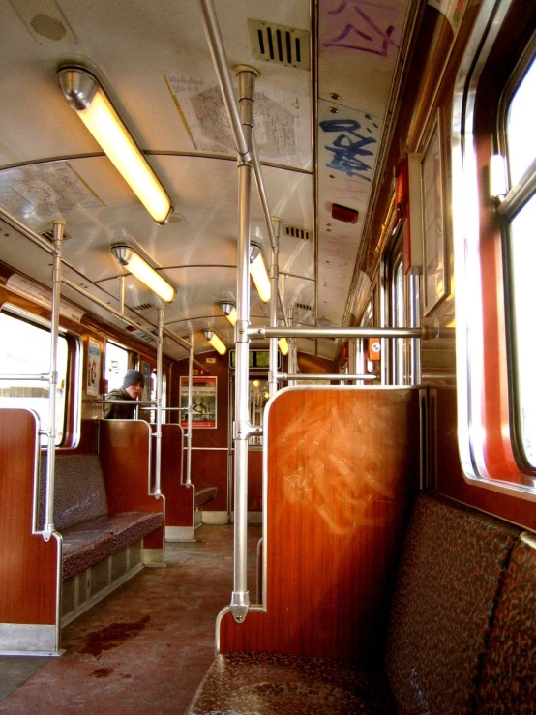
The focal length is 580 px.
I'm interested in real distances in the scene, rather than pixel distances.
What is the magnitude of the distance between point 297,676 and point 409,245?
1535 mm

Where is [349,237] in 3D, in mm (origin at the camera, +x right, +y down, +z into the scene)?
(600, -880, 4285)

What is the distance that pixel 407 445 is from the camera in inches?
80.0

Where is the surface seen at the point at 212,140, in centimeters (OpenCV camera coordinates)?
(-30, -118, 317)

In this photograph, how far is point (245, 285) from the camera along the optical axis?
2.15 metres

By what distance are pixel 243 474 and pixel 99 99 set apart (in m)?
1.81

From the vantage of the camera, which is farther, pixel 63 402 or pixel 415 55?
pixel 63 402

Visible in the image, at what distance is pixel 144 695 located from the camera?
279 centimetres

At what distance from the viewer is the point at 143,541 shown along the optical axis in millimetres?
5590

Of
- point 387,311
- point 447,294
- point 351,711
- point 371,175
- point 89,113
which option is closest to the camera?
point 351,711

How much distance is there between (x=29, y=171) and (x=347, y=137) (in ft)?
5.95

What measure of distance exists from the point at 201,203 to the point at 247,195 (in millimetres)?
1871

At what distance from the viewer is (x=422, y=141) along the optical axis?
7.59 feet

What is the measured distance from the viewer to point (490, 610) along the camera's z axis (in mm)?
1093

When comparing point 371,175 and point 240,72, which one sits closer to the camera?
point 240,72

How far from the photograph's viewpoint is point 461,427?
168 centimetres

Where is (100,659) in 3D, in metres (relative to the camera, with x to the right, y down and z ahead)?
(-0.93, 1.67, 3.23)

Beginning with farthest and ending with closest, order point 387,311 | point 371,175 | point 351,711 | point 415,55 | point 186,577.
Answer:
point 186,577, point 387,311, point 371,175, point 415,55, point 351,711

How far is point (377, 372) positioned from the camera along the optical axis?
4.25m

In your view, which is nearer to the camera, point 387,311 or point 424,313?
point 424,313

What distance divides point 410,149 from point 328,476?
1.47m

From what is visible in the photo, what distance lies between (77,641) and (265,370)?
6.13 m

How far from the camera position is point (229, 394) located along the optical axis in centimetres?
944
